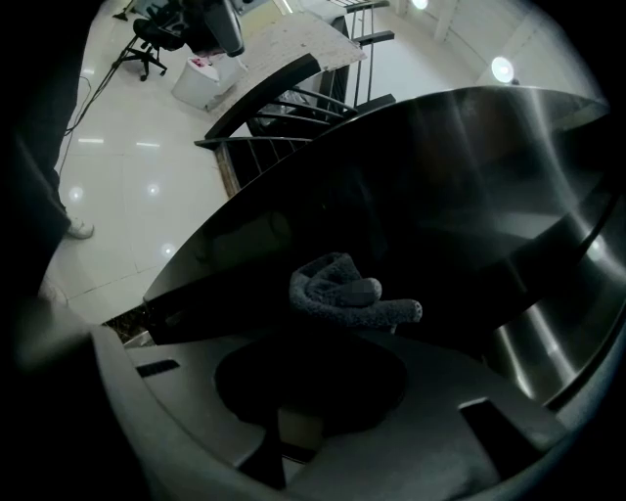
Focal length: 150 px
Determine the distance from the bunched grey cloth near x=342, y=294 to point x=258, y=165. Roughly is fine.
My estimate is 1.64 m.

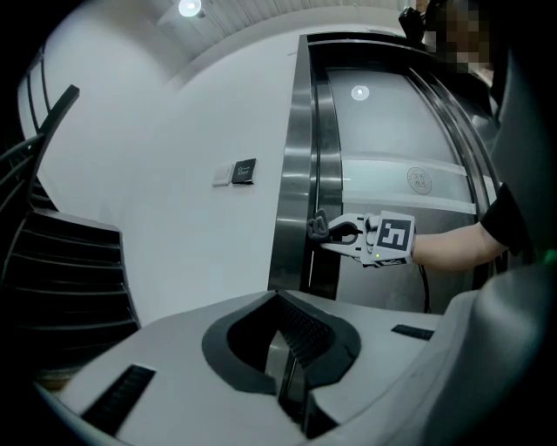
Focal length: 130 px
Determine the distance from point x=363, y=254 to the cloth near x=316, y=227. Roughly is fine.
My estimate is 0.11 m.

